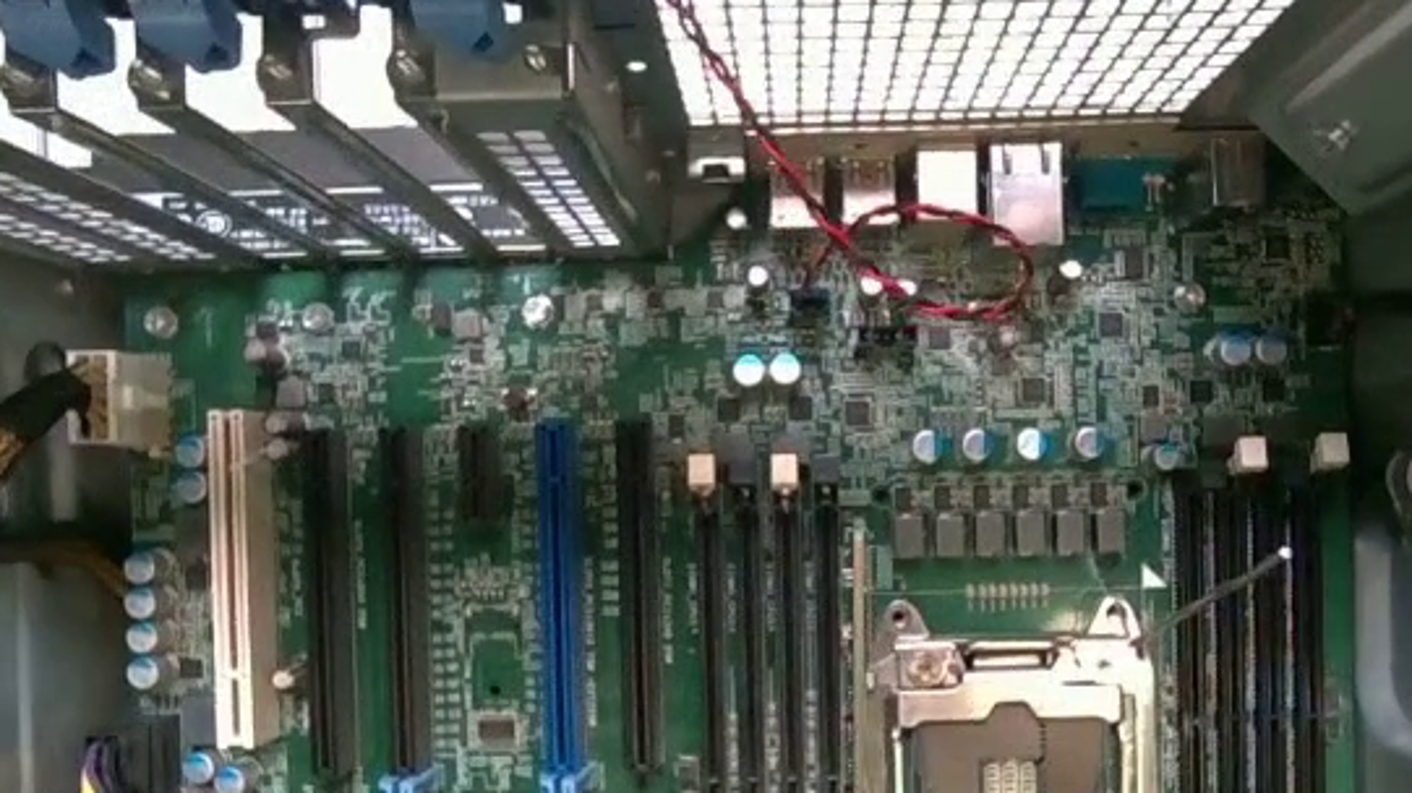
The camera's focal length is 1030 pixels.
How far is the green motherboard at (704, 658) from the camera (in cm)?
27.3
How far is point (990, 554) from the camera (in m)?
0.27
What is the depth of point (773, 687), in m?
0.27
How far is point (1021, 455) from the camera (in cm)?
26.9
